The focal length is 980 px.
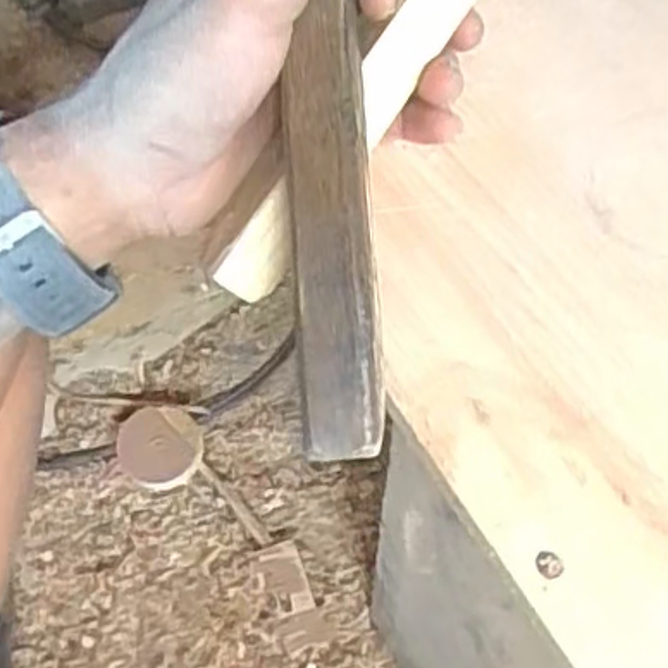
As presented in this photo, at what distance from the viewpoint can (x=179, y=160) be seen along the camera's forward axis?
277 millimetres

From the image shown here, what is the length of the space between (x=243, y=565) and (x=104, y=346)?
186 mm

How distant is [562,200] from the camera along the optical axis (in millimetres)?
313

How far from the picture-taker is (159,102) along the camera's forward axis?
260mm

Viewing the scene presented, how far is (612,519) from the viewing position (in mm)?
269

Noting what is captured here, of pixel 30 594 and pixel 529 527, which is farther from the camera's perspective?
pixel 30 594

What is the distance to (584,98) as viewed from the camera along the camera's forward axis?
337mm

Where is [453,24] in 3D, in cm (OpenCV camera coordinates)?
(3.6, -9.4, 29.5)

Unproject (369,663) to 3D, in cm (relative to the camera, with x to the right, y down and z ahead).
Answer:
(1.9, 18.0, 54.5)

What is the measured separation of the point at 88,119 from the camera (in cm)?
26.9

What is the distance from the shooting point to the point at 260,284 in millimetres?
291

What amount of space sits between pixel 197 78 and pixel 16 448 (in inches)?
8.34

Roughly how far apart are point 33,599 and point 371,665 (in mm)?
206

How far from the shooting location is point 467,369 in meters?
0.289

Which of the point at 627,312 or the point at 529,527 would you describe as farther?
the point at 627,312

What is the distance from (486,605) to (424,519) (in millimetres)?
36

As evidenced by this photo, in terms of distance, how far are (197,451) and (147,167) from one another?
0.360 meters

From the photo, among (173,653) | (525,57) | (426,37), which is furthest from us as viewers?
(173,653)

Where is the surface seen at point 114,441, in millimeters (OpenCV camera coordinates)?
(-140, 68, 626)

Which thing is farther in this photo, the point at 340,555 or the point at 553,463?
the point at 340,555

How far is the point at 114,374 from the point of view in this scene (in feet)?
2.146

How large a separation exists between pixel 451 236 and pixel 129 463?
366 millimetres

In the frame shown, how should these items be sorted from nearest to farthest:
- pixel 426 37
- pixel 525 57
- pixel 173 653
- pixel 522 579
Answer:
1. pixel 522 579
2. pixel 426 37
3. pixel 525 57
4. pixel 173 653
